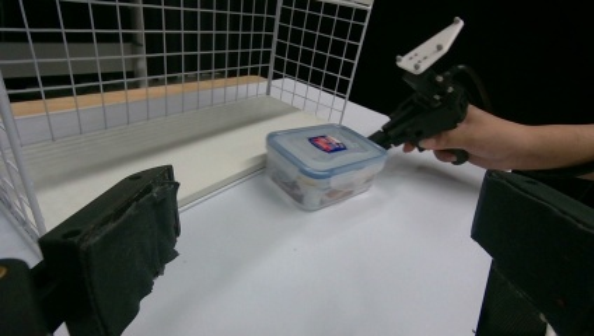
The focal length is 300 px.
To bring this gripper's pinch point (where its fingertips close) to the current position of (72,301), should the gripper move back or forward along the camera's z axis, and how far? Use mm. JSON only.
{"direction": "back", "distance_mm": 55}

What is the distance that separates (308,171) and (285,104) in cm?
27.1

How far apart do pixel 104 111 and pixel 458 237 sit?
40.6 centimetres

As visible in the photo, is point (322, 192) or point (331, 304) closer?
point (331, 304)

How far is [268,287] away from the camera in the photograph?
0.22 m

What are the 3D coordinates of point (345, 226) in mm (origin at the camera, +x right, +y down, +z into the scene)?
(49, 58, 299)

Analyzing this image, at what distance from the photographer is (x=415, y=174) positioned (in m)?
0.42

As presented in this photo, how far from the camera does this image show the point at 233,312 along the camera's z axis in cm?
19.9

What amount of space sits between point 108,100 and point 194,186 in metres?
0.29

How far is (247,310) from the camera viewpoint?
0.20 meters

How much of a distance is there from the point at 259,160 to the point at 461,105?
0.24 metres

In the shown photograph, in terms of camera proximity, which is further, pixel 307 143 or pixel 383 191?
pixel 383 191

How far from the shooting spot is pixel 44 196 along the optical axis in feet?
0.77

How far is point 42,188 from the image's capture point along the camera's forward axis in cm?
24.3

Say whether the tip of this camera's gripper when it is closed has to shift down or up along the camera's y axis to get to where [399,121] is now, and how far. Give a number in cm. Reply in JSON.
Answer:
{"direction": "up", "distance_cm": 6.5}

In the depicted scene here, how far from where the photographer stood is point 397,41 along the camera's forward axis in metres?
0.75

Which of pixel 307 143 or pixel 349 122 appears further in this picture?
pixel 349 122

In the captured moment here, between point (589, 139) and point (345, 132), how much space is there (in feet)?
0.90

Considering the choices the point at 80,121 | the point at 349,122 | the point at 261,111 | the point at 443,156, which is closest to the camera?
the point at 80,121

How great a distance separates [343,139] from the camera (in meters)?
0.35

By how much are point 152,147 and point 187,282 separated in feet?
0.57

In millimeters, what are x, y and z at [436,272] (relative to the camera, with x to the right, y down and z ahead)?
(124, 93, 267)

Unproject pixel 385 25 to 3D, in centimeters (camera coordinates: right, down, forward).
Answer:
(22.5, -35.3, 75.2)

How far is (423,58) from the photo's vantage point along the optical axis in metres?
0.33

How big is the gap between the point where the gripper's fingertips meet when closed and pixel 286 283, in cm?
14.1

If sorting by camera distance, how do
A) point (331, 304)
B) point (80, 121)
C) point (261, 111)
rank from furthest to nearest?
point (261, 111) → point (80, 121) → point (331, 304)

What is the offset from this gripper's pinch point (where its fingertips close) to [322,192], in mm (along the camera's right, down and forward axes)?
(16, 18, 181)
